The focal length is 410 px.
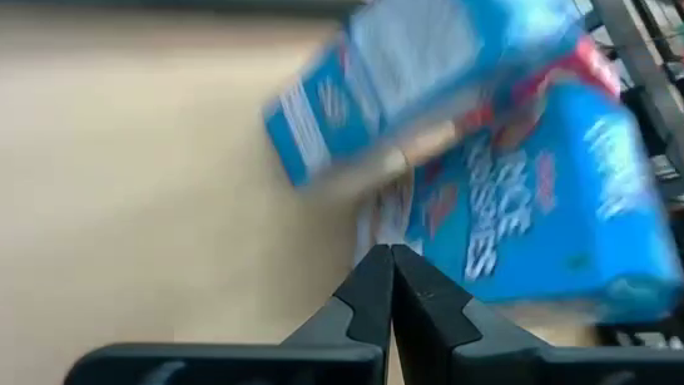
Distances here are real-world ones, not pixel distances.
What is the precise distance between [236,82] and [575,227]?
0.538 ft

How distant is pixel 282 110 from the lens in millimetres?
195

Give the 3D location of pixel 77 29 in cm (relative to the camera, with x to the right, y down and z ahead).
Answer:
(-13.4, -8.2, 20.8)

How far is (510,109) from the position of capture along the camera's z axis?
15.5 centimetres

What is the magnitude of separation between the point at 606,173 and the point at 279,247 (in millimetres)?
132

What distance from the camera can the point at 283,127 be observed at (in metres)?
0.197

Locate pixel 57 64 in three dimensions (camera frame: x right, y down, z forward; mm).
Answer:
(-135, -61, 196)

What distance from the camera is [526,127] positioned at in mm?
147

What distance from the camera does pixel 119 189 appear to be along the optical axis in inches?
6.19

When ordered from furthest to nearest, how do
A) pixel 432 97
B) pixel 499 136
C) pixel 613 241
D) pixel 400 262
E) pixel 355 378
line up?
pixel 499 136 > pixel 432 97 > pixel 613 241 > pixel 400 262 > pixel 355 378

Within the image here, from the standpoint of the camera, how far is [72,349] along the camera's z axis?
13.3 centimetres

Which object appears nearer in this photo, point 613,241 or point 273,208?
point 613,241

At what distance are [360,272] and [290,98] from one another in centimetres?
12.2

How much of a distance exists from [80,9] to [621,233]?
26.0 cm

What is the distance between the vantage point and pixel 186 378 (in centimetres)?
3.5

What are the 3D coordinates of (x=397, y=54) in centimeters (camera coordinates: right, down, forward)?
(1.9, -4.7, 13.9)

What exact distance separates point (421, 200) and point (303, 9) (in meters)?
0.197

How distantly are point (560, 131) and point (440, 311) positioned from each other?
0.097 metres

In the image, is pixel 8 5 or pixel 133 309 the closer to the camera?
pixel 133 309

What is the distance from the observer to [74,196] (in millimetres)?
148

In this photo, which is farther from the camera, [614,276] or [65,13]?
[65,13]

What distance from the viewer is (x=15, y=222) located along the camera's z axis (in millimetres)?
136

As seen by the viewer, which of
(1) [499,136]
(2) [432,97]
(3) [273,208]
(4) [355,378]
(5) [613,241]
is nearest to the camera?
(4) [355,378]
